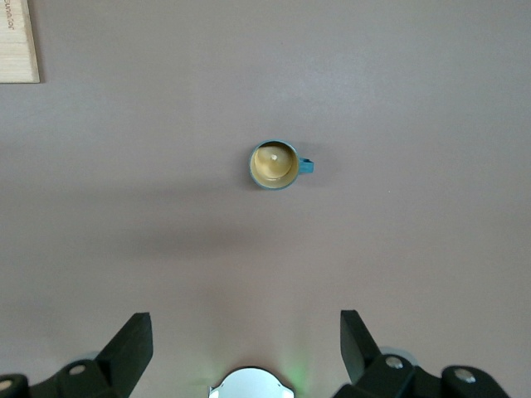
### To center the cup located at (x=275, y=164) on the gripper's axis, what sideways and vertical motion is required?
You'd move 2.9 cm right and 7.5 cm up.

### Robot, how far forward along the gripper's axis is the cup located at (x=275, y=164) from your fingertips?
44.0 cm forward.

